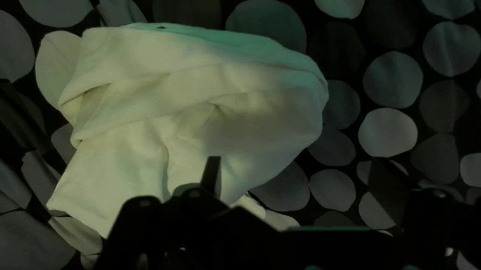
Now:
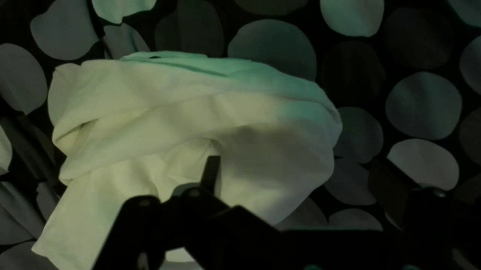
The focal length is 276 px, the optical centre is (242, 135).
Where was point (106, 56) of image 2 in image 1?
[102, 25]
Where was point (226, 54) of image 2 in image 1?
[224, 29]
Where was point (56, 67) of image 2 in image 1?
[45, 34]
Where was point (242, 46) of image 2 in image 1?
[240, 22]
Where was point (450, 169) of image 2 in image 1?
[411, 134]
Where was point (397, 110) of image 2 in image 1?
[372, 83]
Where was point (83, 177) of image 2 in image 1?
[98, 138]
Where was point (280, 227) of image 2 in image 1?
[268, 188]
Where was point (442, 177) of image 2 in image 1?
[404, 140]
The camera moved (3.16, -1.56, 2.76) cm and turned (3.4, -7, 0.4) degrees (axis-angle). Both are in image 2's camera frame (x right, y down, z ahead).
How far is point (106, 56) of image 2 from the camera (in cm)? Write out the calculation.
Same point in image 1: (102, 25)
Lens distortion: small
With the camera's turn undone = (102, 25) rotated by (-3.4, 7, -0.4) degrees = (144, 49)
Disparity in x = 144 − 106 = 38 px
Pixels from centre = 144 − 242 = -98 px
Depth = (focal length × move right − pixels from centre × move ahead) ÷ disparity = (276 × 3.16 − (-98) × 2.76) ÷ 38 = (872.16 − (-270.48)) ÷ 38 = 1142.64 ÷ 38 = 30.1 cm
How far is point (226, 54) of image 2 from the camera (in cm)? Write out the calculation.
Same point in image 1: (224, 29)
Lens distortion: small
With the camera's turn undone = (224, 29) rotated by (-3.4, 7, -0.4) degrees = (257, 47)
Disparity in x = 257 − 226 = 31 px
Pixels from centre = 257 − 242 = 15 px
Depth = (focal length × move right − pixels from centre × move ahead) ÷ disparity = (276 × 3.16 − 15 × 2.76) ÷ 31 = (872.16 − 41.4) ÷ 31 = 830.76 ÷ 31 = 26.8 cm
